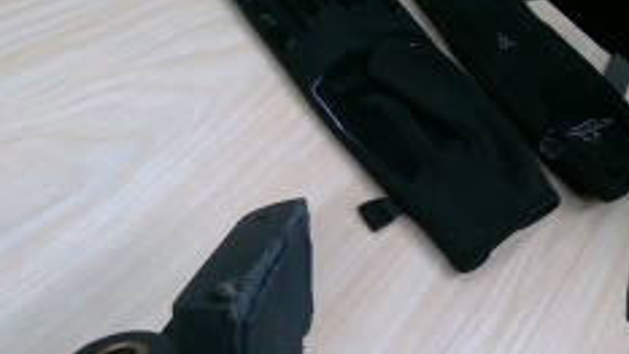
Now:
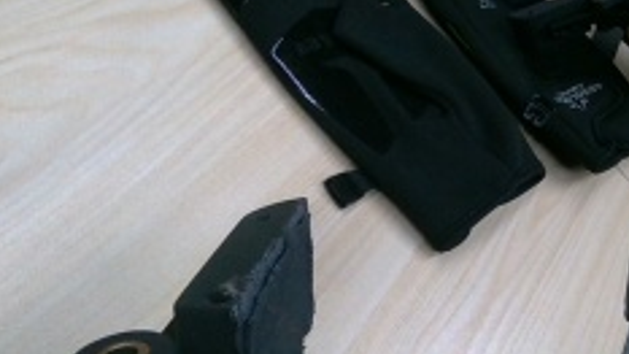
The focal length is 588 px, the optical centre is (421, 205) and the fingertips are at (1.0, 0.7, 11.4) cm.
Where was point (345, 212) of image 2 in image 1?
[377, 235]
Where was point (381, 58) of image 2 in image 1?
[410, 94]
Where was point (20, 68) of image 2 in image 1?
[97, 105]
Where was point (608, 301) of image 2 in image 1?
[619, 322]
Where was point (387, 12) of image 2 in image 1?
[414, 52]
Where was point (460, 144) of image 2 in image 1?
[481, 174]
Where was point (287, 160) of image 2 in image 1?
[325, 187]
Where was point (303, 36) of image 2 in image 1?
[340, 76]
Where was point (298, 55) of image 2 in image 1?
[335, 93]
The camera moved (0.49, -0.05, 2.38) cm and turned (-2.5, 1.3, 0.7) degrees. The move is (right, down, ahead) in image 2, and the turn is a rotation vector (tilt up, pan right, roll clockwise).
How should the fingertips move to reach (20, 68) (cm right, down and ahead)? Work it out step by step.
Match in image 1: (97, 105)
Lens distortion: small
Corrected for the turn = (97, 105) rotated by (2.5, -1.3, -0.7) degrees = (75, 81)
Parallax in x = 75 - 20 = 55 px
Pixels from centre = 75 - 421 = -346 px
Depth = (focal length * move right - pixels from centre * move ahead) / parallax = (588 * 0.49 - (-346) * 2.38) / 55 = (288.12 - (-823.48)) / 55 = 1111.6 / 55 = 20.2 cm
Right of the camera = (x - centre x) * depth / focal length = (20 - 421) * 20.2 / 588 = -13.8 cm
Down from the camera = (y - centre y) * depth / focal length = (68 - 205) * 20.2 / 588 = -4.7 cm
Offset = (right, down, depth) - fingertips = (-13.8, -4.7, 20.2) - (1.0, 0.7, 11.4) = (-14.8, -5.4, 8.8) cm
Is that point where the fingertips would close? no
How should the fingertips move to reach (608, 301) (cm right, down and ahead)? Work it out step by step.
Match in image 1: (619, 322)
Lens distortion: small
Corrected for the turn = (619, 322) rotated by (2.5, -1.3, -0.7) degrees = (604, 292)
Parallax in y = 292 - 301 = -9 px, too small to triangulate
Depth ~ 28.1 cm
Right of the camera = (x - centre x) * depth / focal length = (608 - 421) * 28.1 / 588 = 8.9 cm
Down from the camera = (y - centre y) * depth / focal length = (301 - 205) * 28.1 / 588 = 4.6 cm
Offset = (right, down, depth) - fingertips = (8.9, 4.6, 28.1) - (1.0, 0.7, 11.4) = (7.9, 3.9, 16.7) cm
Is that point where the fingertips would close? no
